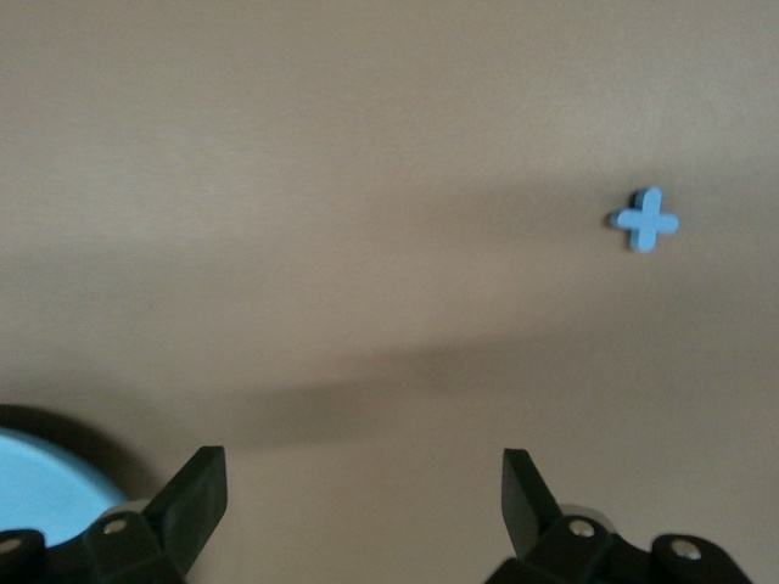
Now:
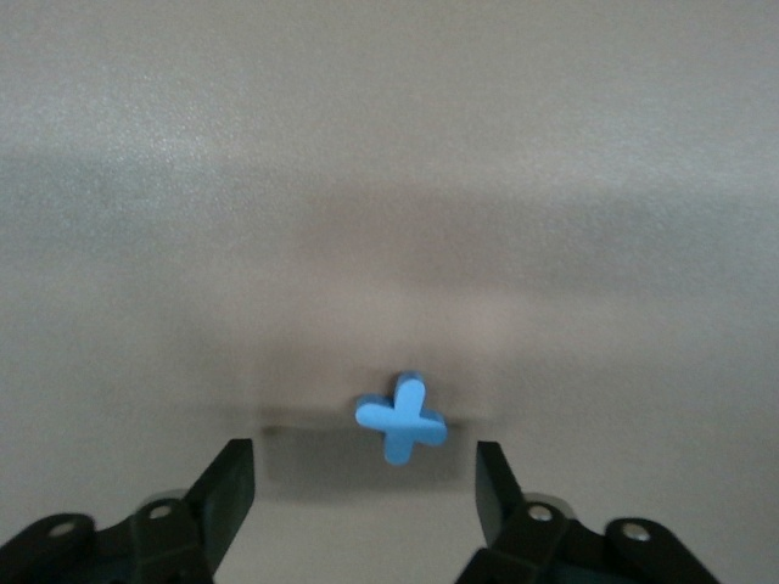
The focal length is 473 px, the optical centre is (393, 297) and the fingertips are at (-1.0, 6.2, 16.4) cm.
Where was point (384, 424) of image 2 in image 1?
[637, 223]
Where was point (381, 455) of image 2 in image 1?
[630, 248]
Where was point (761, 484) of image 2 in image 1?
out of view
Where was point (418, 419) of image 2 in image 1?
[658, 216]
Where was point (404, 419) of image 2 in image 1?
[649, 217]
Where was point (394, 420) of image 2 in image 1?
[643, 219]
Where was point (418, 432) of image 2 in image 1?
[659, 225]
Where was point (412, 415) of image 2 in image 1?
[654, 214]
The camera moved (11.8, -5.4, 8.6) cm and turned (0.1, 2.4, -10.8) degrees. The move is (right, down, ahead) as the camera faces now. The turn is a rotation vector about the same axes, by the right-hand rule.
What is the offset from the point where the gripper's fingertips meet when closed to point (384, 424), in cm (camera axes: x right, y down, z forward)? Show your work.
Same point in image 1: (637, 223)
Lens distortion: small
Without the rotation = (637, 223) rotated by (-0.1, -2.4, 10.8) degrees = (622, 270)
Disparity in x = 622 − 384 = 238 px
Pixels from centre = 622 − 393 = 229 px
Depth = (focal length × move right − pixels from centre × move ahead) / disparity = (473 × 11.8 − 229 × 8.6) / 238 = (5581.4 − 1969.4) / 238 = 3612 / 238 = 15.2 cm
Right of the camera = (x − centre x) × depth / focal length = (384 − 393) × 15.2 / 473 = -0.3 cm
Down from the camera = (y − centre y) × depth / focal length = (424 − 297) × 15.2 / 473 = 4.1 cm
From the fingertips = (right, down, depth) − fingertips = (-0.3, 4.1, 15.2) − (-1.0, 6.2, 16.4) = (0.7, -2.1, -1.2) cm
Between the fingers? no
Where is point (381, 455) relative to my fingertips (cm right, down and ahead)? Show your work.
Same point in image 1: (630, 248)
Lens distortion: small
Without the rotation = (630, 248) rotated by (-0.1, -2.4, 10.8) degrees = (611, 292)
Disparity in x = 611 − 381 = 230 px
Pixels from centre = 611 − 393 = 218 px
Depth = (focal length × move right − pixels from centre × move ahead) / disparity = (473 × 11.8 − 218 × 8.6) / 230 = (5581.4 − 1874.8) / 230 = 3706.6 / 230 = 16.1 cm
Right of the camera = (x − centre x) × depth / focal length = (381 − 393) × 16.1 / 473 = -0.4 cm
Down from the camera = (y − centre y) × depth / focal length = (455 − 297) × 16.1 / 473 = 5.4 cm
From the fingertips = (right, down, depth) − fingertips = (-0.4, 5.4, 16.1) − (-1.0, 6.2, 16.4) = (0.6, -0.8, -0.3) cm
Between the fingers? yes
